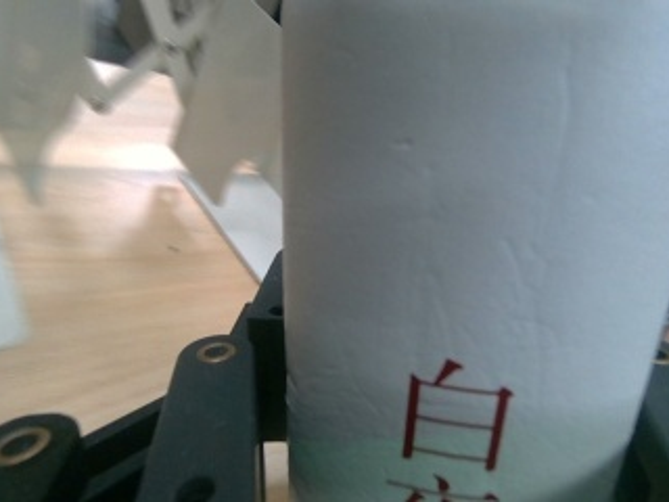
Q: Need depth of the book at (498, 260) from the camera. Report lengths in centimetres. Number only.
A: 5.0
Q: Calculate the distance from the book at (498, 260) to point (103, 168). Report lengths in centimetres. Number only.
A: 35.4
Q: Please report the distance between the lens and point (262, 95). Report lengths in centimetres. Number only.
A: 28.4
